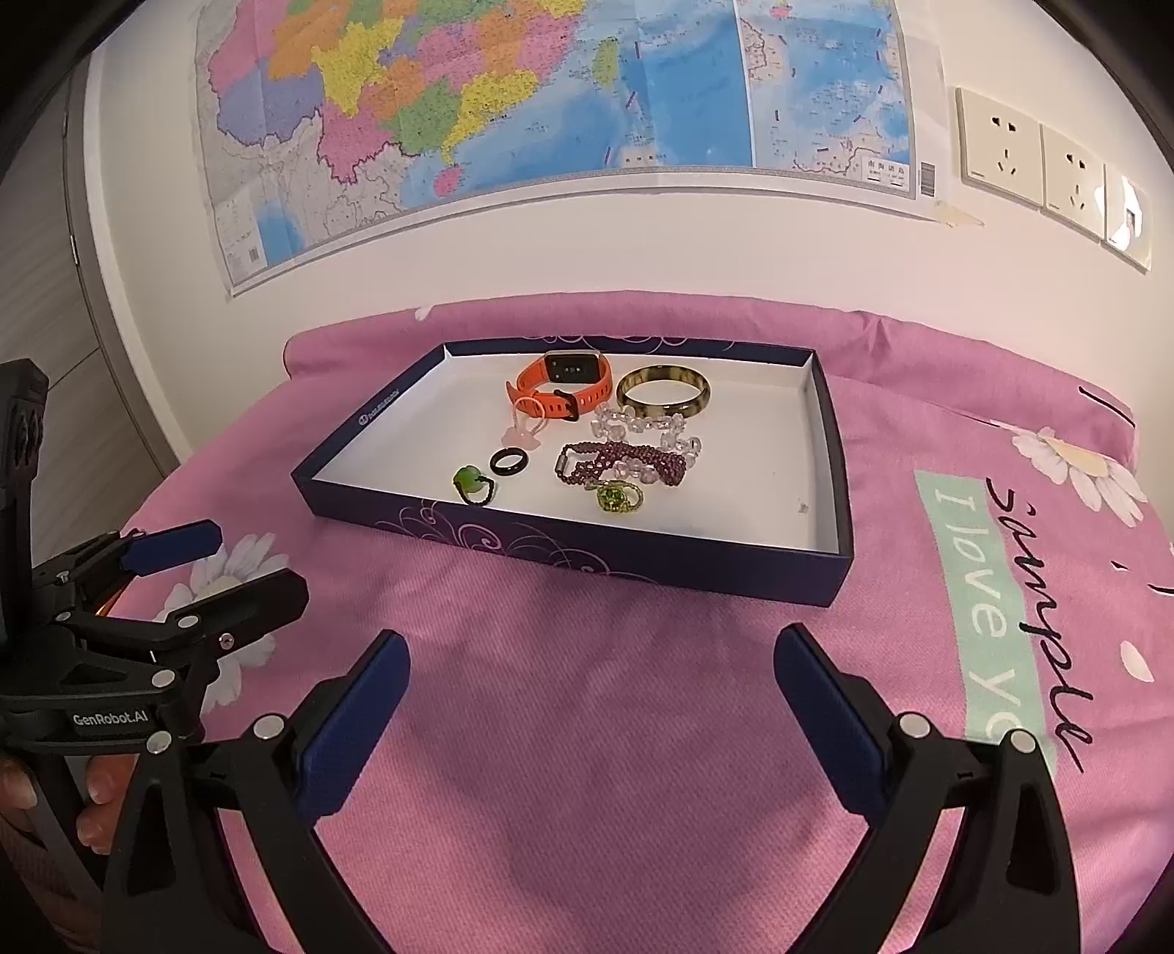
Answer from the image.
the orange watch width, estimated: 72 millimetres
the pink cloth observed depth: 131 millimetres
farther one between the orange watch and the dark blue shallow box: The orange watch
